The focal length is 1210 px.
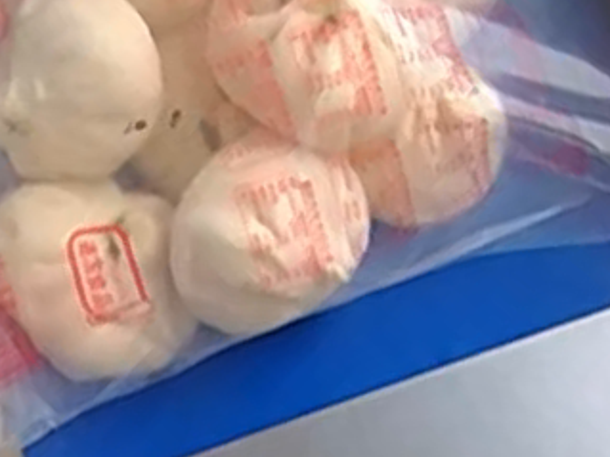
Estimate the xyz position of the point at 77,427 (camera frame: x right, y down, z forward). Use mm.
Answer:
(-84, 73, 446)

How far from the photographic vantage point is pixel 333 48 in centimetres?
40.5

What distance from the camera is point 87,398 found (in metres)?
0.41

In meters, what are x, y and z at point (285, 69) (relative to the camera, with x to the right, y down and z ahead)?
(-0.006, -0.053, 0.400)

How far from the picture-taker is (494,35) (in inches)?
16.87

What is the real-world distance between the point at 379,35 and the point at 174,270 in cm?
10.6

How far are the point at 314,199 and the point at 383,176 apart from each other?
0.084 feet

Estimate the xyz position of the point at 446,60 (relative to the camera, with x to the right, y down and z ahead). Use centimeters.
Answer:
(4.8, -5.7, 41.0)

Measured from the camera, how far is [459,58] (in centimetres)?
41.2

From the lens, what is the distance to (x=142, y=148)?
17.25 inches

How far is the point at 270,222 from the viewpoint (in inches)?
15.72

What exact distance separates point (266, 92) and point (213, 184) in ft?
0.12

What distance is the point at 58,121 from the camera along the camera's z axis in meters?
0.41

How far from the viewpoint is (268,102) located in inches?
16.02

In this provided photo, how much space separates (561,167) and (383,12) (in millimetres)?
81

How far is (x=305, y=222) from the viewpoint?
15.86 inches

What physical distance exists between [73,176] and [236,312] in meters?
0.08
